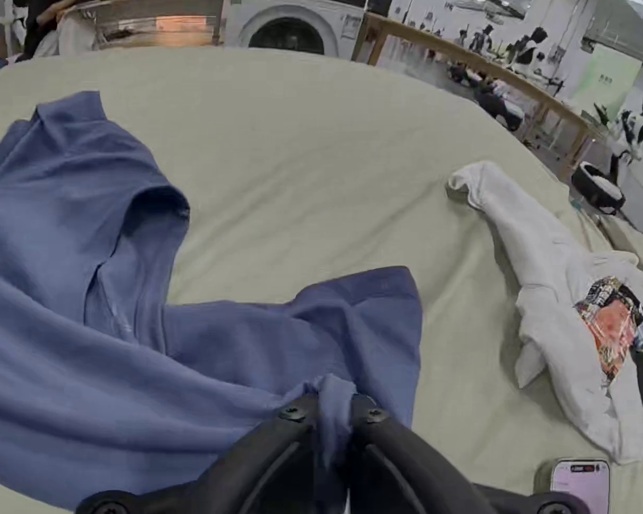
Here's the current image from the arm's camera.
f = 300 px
Query: How distant is the point at (307, 7) from the point at (381, 379)? Give it in cm.
Result: ~141.9 centimeters.
Query: From the point at (288, 328), how far is the point at (586, 167)? Give it in cm.
Result: ~408.1 centimeters.
Query: I'd like the distance from the camera to the point at (381, 379). Give it in cm.
Result: ~12.8 centimeters.
Query: Compute the depth of the point at (307, 7) in camera coordinates. Give it in cm.
Result: ~99.1 centimeters.
Query: Tell me the distance between the point at (135, 33) and the point at (171, 162). Give it in cm.
Result: ~188.8 centimeters.
